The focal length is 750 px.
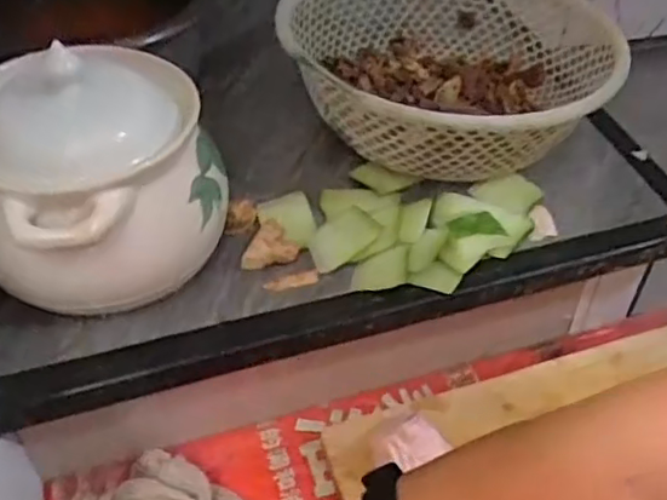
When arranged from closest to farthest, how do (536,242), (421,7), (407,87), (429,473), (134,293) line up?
(429,473)
(134,293)
(536,242)
(407,87)
(421,7)

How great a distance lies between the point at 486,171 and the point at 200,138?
8.97 inches

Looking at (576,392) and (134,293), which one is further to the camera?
(576,392)

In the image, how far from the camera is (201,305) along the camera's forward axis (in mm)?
536

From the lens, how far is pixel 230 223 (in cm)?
58.3

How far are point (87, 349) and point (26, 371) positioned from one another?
40 mm

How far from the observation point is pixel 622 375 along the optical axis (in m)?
0.644

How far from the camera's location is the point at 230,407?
0.626 meters

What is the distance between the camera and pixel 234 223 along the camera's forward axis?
582mm

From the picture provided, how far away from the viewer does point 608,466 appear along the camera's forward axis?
0.972ft

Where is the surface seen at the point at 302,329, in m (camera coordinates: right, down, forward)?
(-0.022, 0.057, 0.532)

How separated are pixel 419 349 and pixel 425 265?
0.125 m

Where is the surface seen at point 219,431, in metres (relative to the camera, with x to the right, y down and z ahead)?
(-0.095, 0.153, 0.631)

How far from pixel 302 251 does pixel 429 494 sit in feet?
0.864

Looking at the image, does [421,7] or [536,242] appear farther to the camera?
[421,7]

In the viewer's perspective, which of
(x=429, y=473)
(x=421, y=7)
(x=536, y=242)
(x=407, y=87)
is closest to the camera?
(x=429, y=473)

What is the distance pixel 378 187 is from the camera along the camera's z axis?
626 mm

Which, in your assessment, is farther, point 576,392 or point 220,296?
point 576,392

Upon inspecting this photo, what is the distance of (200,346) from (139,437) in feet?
0.450

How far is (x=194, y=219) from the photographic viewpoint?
511mm

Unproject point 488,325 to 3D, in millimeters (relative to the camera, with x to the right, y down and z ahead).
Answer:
(144, 70, 683)

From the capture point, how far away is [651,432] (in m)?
0.291

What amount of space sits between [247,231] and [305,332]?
102 millimetres
